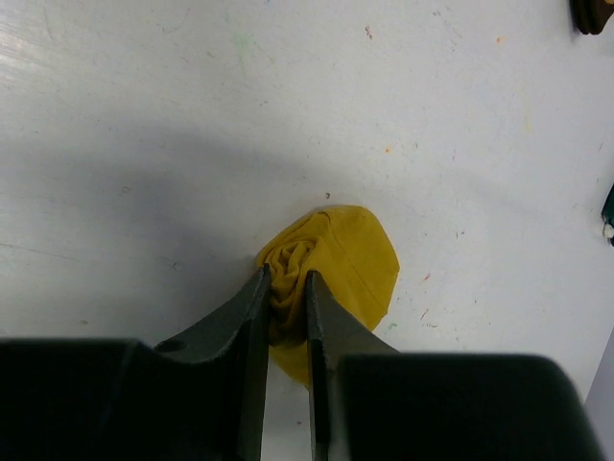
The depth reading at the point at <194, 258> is 14.7 centimeters.
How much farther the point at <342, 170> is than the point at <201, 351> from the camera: 11.0 centimeters.
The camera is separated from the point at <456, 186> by 23.6 centimeters.
